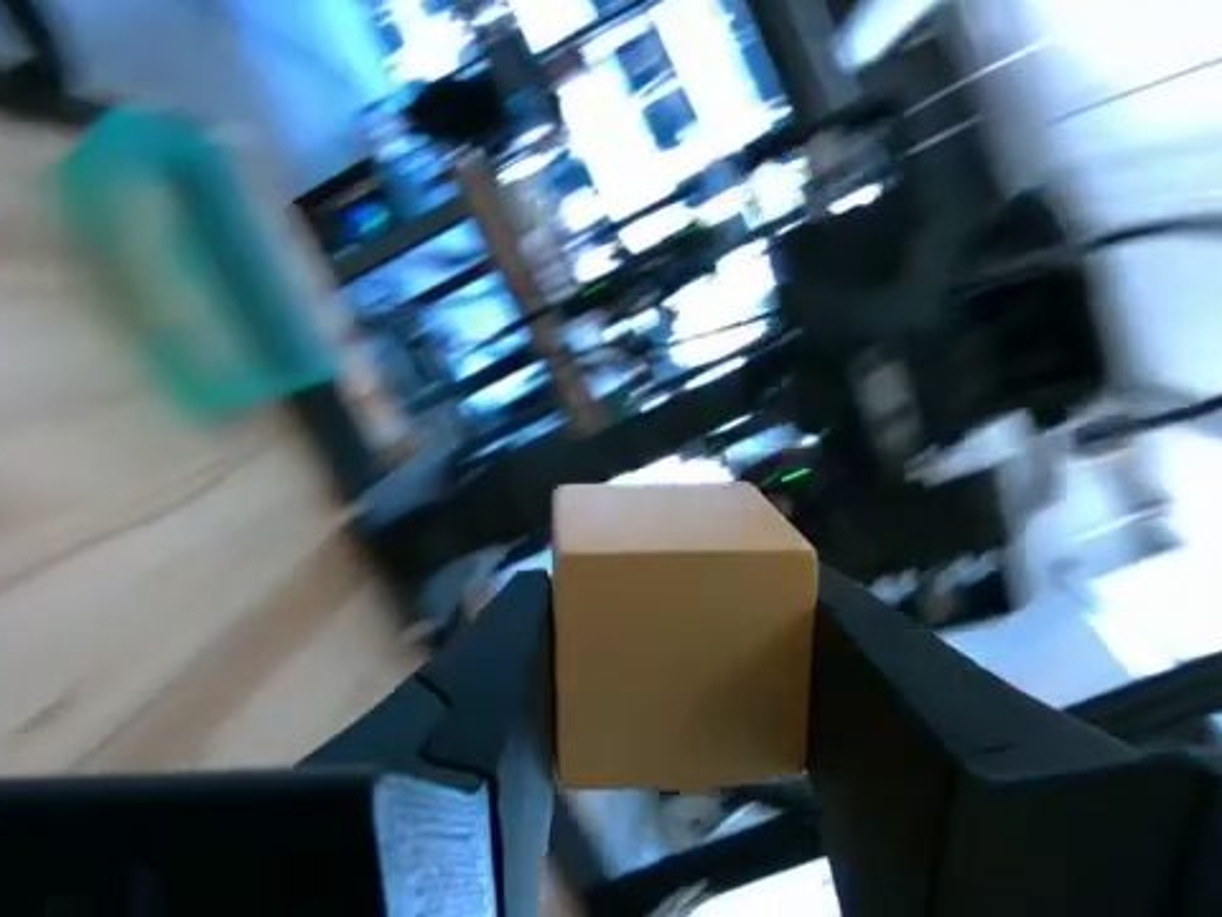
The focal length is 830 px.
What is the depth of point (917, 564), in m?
0.27
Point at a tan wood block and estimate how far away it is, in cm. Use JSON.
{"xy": [683, 625], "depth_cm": 9.5}
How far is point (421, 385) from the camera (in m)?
2.83
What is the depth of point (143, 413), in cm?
48.0
